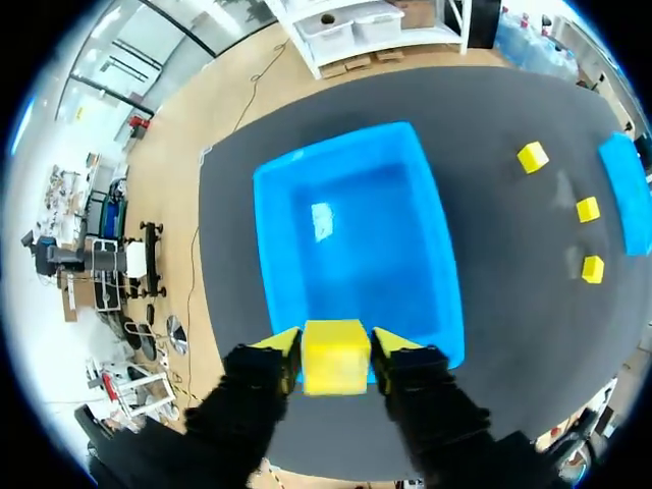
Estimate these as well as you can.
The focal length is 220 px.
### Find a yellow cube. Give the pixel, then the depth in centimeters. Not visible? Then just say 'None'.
x=336, y=359, 9.0cm

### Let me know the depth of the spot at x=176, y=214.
139.1cm

